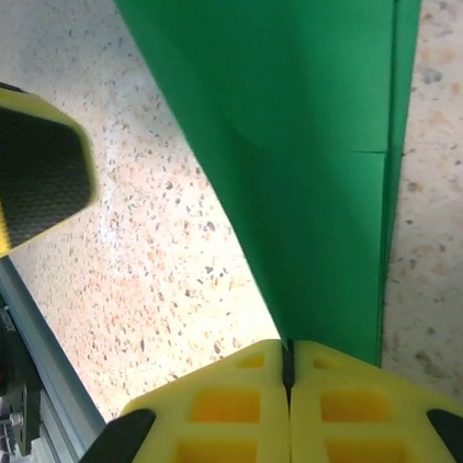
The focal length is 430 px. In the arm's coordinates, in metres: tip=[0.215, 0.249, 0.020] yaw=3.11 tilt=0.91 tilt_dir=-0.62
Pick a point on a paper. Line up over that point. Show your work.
Paper: pixel (293, 101)
Going straight down, the gripper lands at: (329, 349)
Offset right in the image: about -0.009 m
Offset up in the image: about 0.060 m
Image right, in the arm's axes = (cos(yaw), sin(yaw)) = (cos(3.11), sin(3.11)) = (-1.000, 0.032)
Image up, in the arm's axes = (-sin(yaw), cos(yaw)) = (-0.032, -1.000)
Move = offset right * image right + offset up * image up = -0.009 * (-1.000, 0.032) + 0.060 * (-0.032, -1.000) = (0.007, -0.060) m
Goal = tip + move = (0.215, 0.249) + (0.007, -0.060) = (0.222, 0.189) m
Length of the move = sqrt(0.007^2 + (-0.060)^2) = 0.060 m
Lined up before the move (within 0.02 m)? 0.060 >= 0.02, so no
